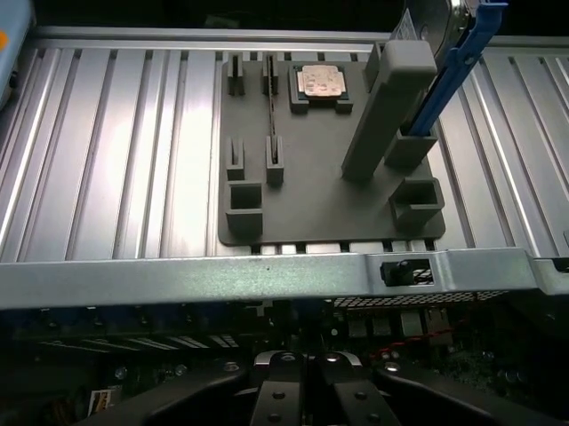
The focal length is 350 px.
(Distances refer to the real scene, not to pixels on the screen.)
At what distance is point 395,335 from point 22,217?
336 mm

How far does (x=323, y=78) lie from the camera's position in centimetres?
37.6

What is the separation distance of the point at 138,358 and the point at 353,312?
0.159 meters

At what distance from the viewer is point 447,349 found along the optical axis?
0.855ft

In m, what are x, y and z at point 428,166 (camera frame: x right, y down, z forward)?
(0.147, -0.052, 0.355)

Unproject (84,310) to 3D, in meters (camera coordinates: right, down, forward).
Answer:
(-0.087, 0.040, 0.151)

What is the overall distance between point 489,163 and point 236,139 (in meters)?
0.266

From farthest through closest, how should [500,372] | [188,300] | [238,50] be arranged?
[238,50] → [500,372] → [188,300]

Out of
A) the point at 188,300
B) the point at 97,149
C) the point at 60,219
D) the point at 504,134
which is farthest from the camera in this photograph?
the point at 504,134

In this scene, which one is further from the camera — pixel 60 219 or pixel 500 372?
pixel 60 219

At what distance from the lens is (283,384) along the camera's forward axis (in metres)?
0.093

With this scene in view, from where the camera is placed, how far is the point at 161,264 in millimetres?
128

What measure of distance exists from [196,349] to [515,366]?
0.239 metres

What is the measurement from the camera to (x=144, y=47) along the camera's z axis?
1.352ft

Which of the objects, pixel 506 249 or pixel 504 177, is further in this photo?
pixel 504 177

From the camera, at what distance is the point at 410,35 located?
29.7 centimetres

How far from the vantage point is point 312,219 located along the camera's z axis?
0.325m

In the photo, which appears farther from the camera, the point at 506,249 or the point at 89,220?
the point at 89,220

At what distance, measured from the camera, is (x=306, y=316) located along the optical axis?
16.4 centimetres

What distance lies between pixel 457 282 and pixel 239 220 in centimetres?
19.3

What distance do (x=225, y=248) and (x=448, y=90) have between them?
0.226 m

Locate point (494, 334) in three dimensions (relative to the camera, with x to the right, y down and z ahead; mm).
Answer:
(164, 91, 269)

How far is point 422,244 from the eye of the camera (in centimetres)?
32.5
